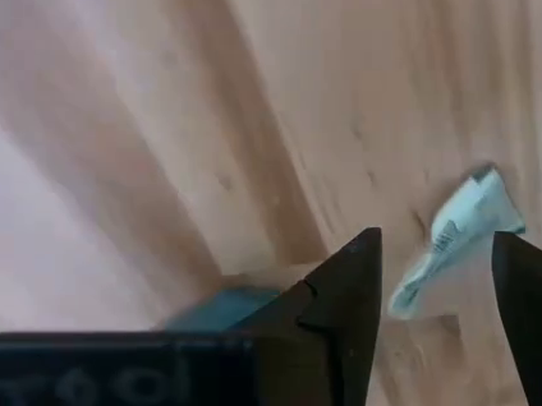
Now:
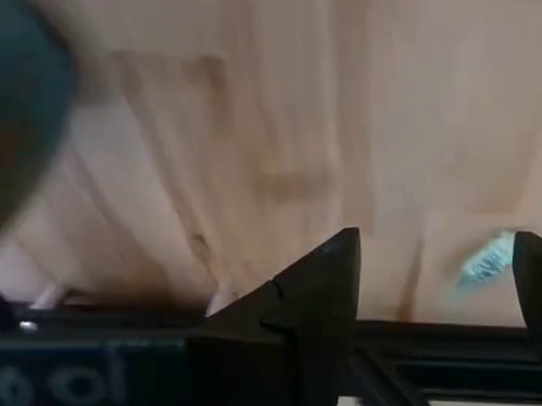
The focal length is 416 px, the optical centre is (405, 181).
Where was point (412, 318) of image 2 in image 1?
out of view
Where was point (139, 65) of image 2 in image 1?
[383, 328]
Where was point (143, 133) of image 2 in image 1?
[379, 374]
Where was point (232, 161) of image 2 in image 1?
[457, 382]
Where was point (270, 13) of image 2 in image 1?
hidden
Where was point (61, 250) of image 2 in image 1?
out of view
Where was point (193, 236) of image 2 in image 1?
out of view
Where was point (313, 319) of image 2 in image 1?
on the gripper
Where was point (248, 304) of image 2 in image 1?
on the gripper
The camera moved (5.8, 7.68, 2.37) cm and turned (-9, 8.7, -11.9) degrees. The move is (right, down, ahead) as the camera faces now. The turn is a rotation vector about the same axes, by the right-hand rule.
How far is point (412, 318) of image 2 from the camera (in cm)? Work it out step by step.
Same point in image 1: out of view, so can't triangulate
Depth by eye: about 28.5 cm
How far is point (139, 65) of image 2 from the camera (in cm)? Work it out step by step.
Same point in image 1: (383, 328)
Lens distortion: small
With the camera's turn undone = (383, 328) rotated by (9, -8.7, 11.9) degrees = (298, 247)
Parallax in y = 247 - 65 = 182 px
Pixels from centre = 247 - 181 = 66 px
Depth = (focal length * move down - pixels from centre * move ahead) / parallax = (416 * 7.68 - 66 * 2.37) / 182 = (3194.88 - 156.42) / 182 = 3038.46 / 182 = 16.7 cm
